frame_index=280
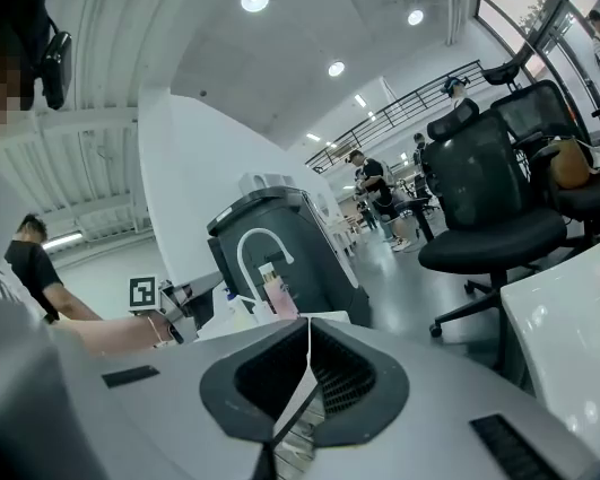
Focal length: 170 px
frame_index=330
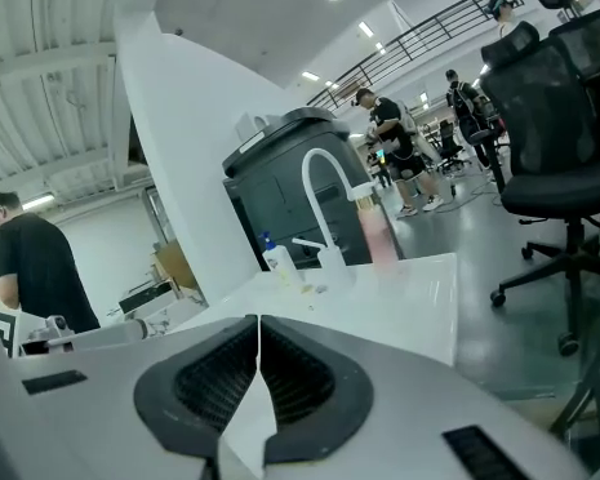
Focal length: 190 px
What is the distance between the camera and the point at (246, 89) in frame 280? The point at (246, 89) in frame 280 sits about 12.8 ft away.
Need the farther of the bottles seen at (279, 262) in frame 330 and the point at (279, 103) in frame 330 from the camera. The point at (279, 103) in frame 330 lies farther out.
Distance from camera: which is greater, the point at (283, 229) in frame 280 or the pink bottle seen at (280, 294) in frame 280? The point at (283, 229) in frame 280, it's more distant.
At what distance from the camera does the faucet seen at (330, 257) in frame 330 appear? Around 1.6 ft.
